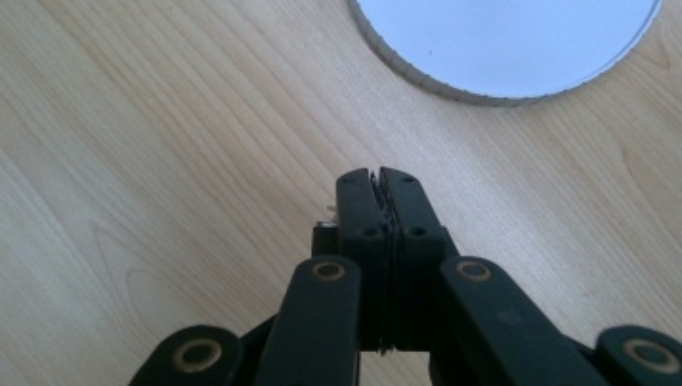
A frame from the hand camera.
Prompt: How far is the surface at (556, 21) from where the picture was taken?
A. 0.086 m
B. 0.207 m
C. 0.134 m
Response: B

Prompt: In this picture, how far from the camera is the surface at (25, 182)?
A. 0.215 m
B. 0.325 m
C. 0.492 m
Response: A

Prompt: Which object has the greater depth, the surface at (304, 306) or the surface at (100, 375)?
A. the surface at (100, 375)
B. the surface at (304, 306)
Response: A

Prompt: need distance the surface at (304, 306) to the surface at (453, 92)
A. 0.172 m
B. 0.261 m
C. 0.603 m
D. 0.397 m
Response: A

